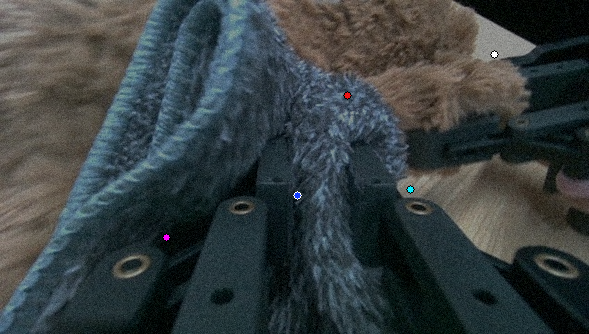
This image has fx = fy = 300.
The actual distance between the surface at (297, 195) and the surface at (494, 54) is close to 0.343 m.
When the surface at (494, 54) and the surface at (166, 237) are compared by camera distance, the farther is the surface at (494, 54).
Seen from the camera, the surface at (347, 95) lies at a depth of 0.112 m.
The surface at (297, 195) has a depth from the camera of 0.090 m.
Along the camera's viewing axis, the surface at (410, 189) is 0.208 m out.
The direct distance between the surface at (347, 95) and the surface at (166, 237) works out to 0.077 m.
